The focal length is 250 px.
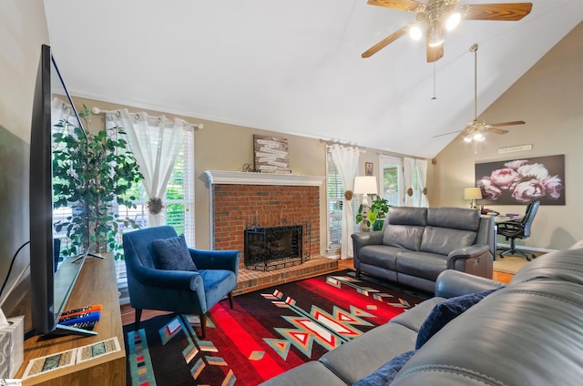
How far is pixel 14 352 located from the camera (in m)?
0.72

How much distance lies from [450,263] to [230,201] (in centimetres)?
266

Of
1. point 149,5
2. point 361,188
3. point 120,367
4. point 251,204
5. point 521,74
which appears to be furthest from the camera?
point 521,74

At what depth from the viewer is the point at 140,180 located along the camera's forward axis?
9.23ft

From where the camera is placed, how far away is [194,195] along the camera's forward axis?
318cm

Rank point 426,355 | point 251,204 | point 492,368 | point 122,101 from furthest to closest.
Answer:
point 251,204
point 122,101
point 426,355
point 492,368

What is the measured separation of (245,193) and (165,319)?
68.5 inches

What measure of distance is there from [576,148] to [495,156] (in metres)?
1.21

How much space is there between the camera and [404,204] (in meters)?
5.99

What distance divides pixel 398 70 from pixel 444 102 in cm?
176

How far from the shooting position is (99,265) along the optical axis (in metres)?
1.92

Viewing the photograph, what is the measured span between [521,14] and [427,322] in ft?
7.97

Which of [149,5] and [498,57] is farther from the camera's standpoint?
[498,57]

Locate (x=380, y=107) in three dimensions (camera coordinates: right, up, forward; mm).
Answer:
(1543, 1479, 4316)

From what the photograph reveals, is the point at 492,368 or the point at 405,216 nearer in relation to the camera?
the point at 492,368

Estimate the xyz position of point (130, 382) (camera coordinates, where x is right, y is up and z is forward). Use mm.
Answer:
(-1010, -1193, 1561)

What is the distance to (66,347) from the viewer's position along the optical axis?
86cm

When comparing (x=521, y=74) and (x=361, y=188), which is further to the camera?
(x=521, y=74)

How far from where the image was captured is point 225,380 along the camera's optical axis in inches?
62.6

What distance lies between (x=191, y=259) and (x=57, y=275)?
1350 mm

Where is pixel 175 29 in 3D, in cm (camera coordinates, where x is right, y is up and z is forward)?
(-109, 154, 234)

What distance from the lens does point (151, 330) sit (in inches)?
85.8

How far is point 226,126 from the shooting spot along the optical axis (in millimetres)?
3445
